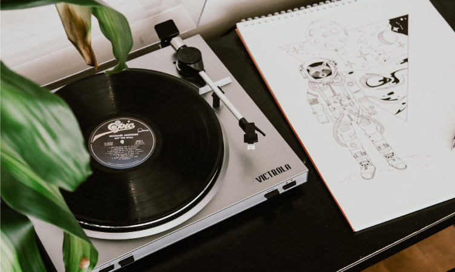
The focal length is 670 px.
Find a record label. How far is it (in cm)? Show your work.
Location: (121, 142)
Endpoints: (88, 146), (155, 139)
Size in the image = √((155 - 88)² + (146 - 139)²) = 67 px
Actual size ≈ 10.6 cm
Distance = focal length × actual size / size in the image = 670 × 10.6 / 67 = 106.0 cm
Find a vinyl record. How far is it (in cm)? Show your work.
Location: (142, 149)
Endpoints: (132, 230), (150, 71)
Size in the image = √((150 - 132)² + (230 - 71)²) = 160 px
Actual size ≈ 25.1 cm
Distance = focal length × actual size / size in the image = 670 × 25.1 / 160 = 105.1 cm
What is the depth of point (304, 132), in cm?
114.4
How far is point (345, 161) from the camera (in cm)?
110.7
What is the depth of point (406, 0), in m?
1.352
